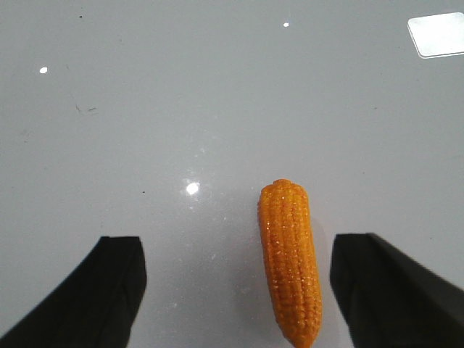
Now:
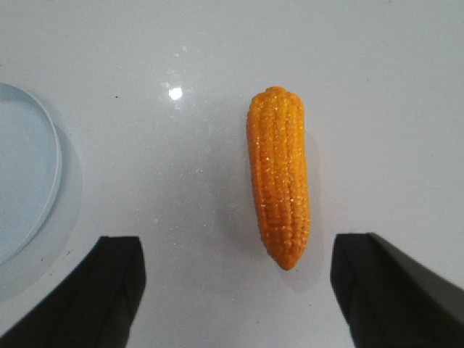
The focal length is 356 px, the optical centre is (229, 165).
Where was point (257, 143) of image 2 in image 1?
[267, 228]
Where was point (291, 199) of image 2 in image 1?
[302, 280]
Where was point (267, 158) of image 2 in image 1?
[277, 241]
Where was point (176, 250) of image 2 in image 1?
[194, 336]
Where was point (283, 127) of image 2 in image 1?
[289, 214]
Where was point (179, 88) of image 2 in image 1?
[198, 183]
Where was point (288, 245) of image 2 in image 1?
[302, 325]
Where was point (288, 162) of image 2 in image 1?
[297, 245]
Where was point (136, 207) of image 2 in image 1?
[157, 293]
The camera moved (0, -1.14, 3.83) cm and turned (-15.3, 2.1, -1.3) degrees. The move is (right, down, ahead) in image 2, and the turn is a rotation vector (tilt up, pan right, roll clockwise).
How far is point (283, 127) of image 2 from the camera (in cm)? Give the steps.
In image 1: (289, 214)
Lens distortion: small
Corrected for the turn = (289, 214) rotated by (15.3, -2.1, 1.3) degrees = (275, 120)
Shift in x = 275 - 283 = -8 px, too small to triangulate
Depth by eye: about 26.7 cm
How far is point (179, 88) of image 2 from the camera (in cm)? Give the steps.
In image 1: (198, 183)
Lens distortion: small
Corrected for the turn = (198, 183) rotated by (15.3, -2.1, 1.3) degrees = (185, 86)
Shift in x = 185 - 179 = 6 px, too small to triangulate
Depth by eye: about 34.1 cm
